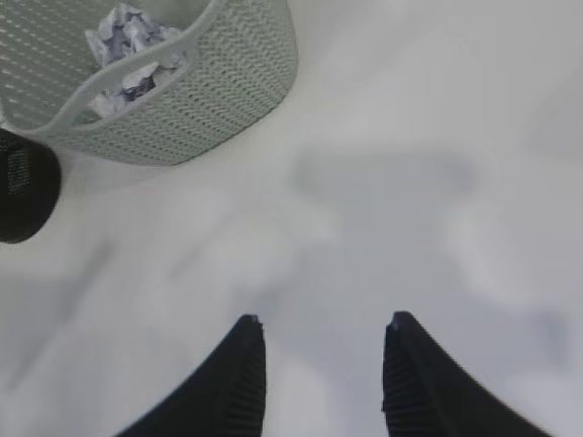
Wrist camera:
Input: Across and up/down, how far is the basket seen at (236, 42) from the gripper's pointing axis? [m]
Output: left by 0.036 and up by 0.054
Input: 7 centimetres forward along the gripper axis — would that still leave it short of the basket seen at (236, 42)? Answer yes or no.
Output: Yes.
